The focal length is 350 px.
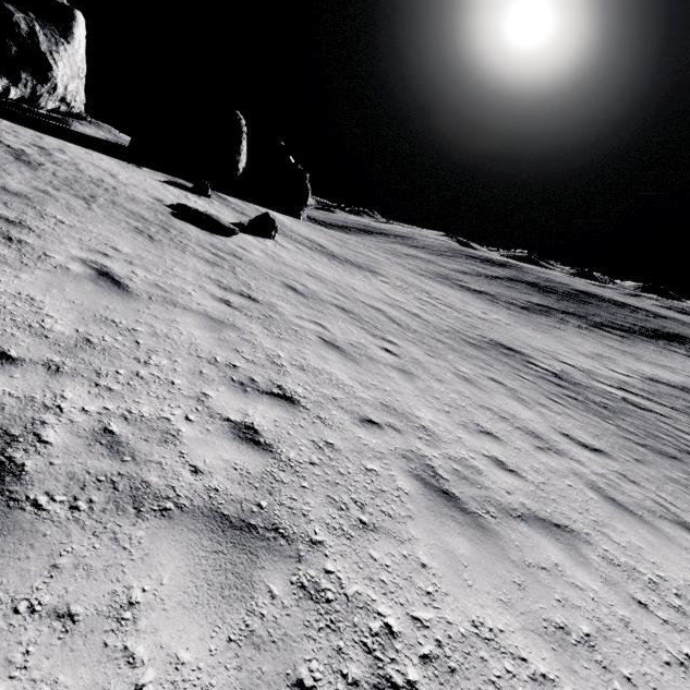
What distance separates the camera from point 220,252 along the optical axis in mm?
11126

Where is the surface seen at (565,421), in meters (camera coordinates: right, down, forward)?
(6.19, 2.14, 9.76)

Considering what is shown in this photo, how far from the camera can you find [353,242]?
4285cm

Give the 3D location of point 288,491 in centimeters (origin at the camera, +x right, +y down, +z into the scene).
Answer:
(-52, 134, 321)

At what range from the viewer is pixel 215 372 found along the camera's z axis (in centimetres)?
453

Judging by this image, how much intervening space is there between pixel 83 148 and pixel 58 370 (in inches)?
861

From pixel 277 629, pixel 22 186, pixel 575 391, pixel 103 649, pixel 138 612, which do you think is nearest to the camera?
pixel 103 649

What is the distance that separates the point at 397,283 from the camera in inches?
1024

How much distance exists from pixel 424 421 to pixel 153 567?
15.0 feet

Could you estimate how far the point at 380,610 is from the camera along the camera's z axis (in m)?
2.53

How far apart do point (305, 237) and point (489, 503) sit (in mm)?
28532

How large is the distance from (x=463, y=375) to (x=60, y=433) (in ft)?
30.1

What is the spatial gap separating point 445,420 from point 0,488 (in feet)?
19.1

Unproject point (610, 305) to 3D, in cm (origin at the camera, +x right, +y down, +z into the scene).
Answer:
(3768, -557, 4918)

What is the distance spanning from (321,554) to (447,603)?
1.13 meters

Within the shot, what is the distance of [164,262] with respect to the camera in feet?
25.3

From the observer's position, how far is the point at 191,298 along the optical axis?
6.49 meters

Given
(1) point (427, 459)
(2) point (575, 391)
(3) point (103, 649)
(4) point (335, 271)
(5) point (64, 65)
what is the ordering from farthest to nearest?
(4) point (335, 271)
(2) point (575, 391)
(1) point (427, 459)
(5) point (64, 65)
(3) point (103, 649)

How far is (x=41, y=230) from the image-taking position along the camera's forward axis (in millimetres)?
6348

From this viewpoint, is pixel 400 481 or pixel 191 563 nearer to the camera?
pixel 191 563

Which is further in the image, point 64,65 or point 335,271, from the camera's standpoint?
point 335,271

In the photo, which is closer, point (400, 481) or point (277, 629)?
point (277, 629)

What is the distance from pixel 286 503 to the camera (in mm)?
3066
